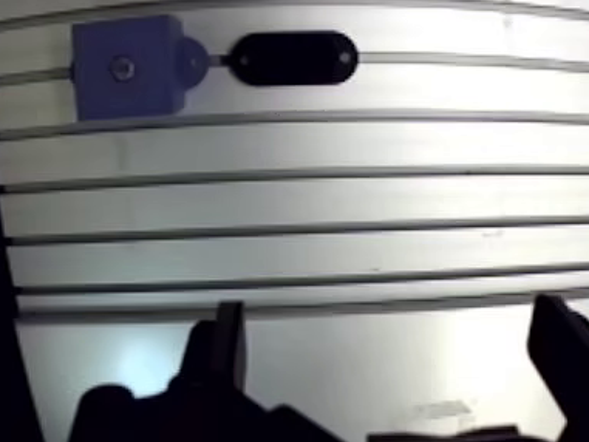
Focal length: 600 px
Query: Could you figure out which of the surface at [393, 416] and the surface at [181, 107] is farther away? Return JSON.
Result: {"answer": "surface at [393, 416]"}
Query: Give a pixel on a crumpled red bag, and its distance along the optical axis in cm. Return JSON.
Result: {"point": null, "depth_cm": null}
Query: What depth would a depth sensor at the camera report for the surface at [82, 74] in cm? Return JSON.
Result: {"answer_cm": 41.1}
